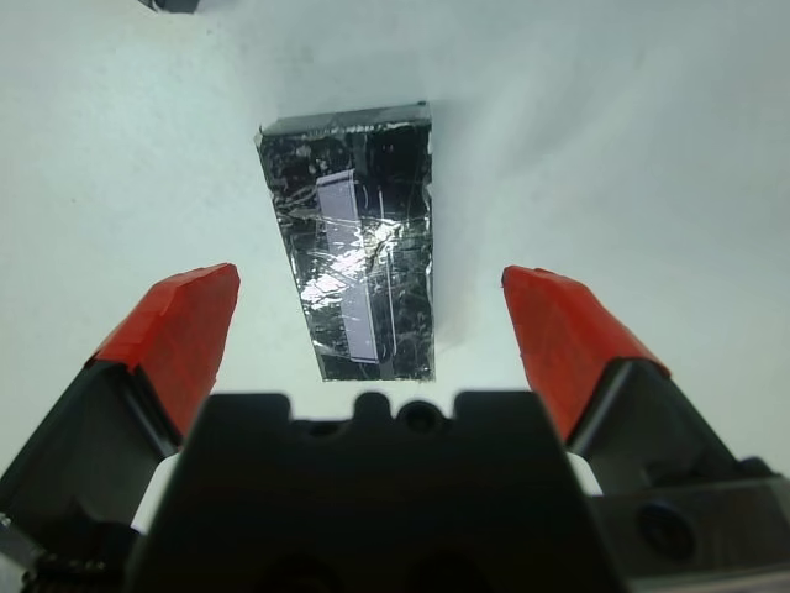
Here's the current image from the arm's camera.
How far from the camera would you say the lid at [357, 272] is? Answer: 15.4 cm
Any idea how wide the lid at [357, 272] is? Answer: 5.9 cm
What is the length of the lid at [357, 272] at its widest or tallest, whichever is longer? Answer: 12.3 cm
